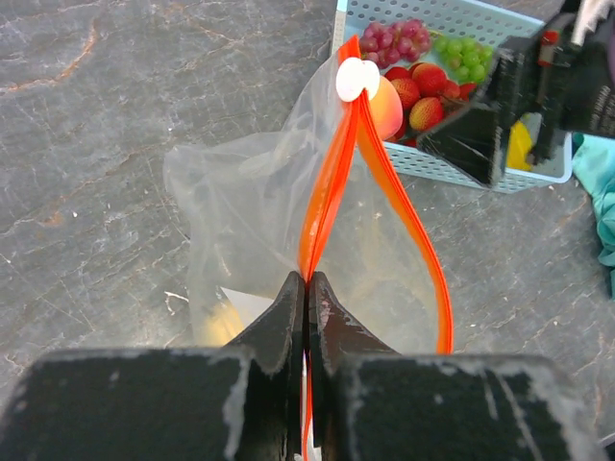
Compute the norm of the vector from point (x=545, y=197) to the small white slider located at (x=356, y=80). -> 48.7 cm
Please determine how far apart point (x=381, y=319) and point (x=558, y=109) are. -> 27.9 cm
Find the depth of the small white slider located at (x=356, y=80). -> 14.0 cm
